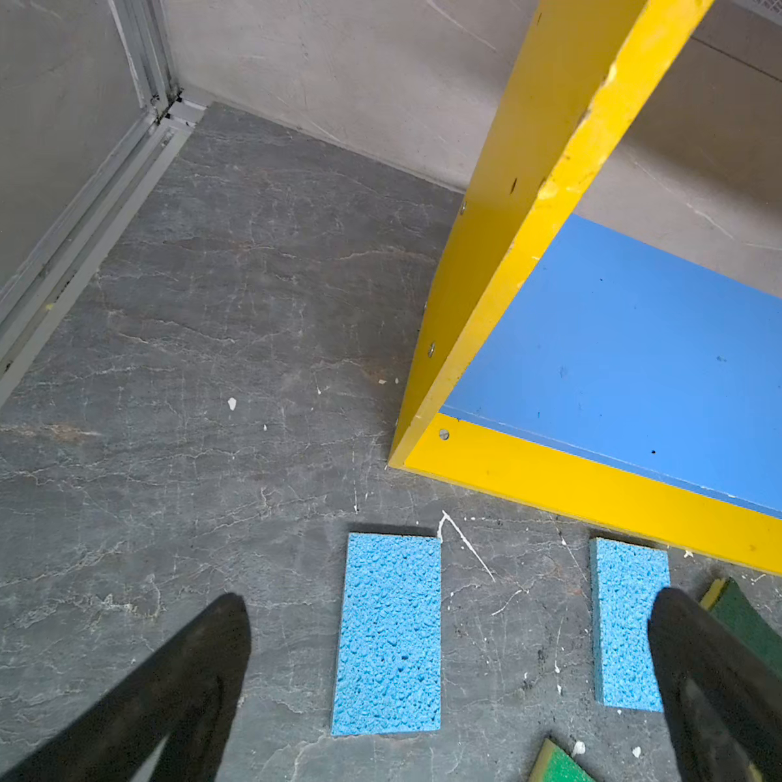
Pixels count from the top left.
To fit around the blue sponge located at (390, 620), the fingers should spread 7 cm.
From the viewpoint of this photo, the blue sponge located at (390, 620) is 33 cm away.
